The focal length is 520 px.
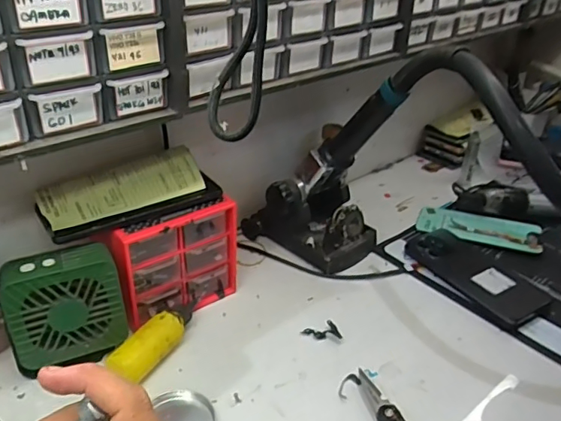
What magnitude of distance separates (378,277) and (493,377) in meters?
0.17

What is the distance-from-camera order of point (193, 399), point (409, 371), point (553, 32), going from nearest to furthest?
point (193, 399), point (409, 371), point (553, 32)

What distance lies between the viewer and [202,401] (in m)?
0.46

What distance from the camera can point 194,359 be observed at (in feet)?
1.68

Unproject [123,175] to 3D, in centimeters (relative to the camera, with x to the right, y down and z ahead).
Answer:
(-15.6, -3.5, 51.8)

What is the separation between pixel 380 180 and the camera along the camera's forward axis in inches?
34.03

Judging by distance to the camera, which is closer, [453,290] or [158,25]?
[158,25]

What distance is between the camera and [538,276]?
2.134ft

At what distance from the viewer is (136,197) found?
1.655ft

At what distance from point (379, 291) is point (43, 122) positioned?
40.5cm

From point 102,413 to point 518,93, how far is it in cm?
100.8

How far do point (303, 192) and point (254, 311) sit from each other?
0.507ft

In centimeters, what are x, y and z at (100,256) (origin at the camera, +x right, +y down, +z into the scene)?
(-16.2, 4.1, 46.7)

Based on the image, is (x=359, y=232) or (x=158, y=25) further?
(x=359, y=232)

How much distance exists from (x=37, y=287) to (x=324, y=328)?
28.0cm

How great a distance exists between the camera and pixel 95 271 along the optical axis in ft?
1.51

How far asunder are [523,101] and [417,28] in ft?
1.73

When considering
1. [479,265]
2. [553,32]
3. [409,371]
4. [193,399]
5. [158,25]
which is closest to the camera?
[158,25]

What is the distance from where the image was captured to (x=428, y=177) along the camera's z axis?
2.885 ft

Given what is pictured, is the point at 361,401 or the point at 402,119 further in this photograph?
the point at 402,119

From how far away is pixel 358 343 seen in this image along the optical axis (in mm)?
532

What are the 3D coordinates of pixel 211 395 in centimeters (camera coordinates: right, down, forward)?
(-6.3, 16.9, 47.7)

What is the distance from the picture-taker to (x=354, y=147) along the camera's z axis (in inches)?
23.47
